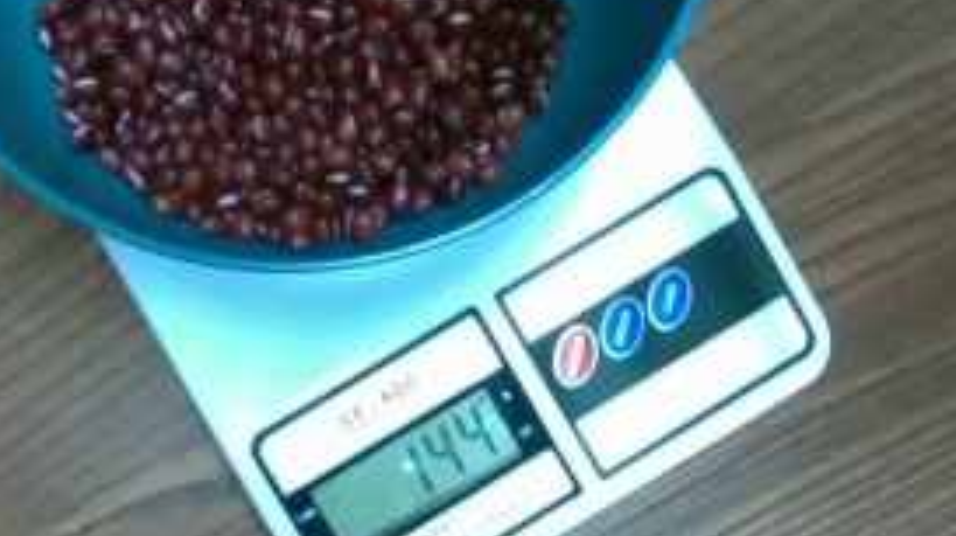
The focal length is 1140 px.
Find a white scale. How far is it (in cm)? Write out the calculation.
Location: (460, 390)
Edges: (228, 452), (737, 158)
Size in the image = √((737 - 228)² + (452 - 158)²) = 588 px
True size ≈ 15.3 cm
Distance from the camera = focal length × true size / size in the image = 1140 × 15.3 / 588 = 29.7 cm
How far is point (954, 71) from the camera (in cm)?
31.9
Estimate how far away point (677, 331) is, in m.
0.29
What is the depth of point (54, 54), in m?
0.27
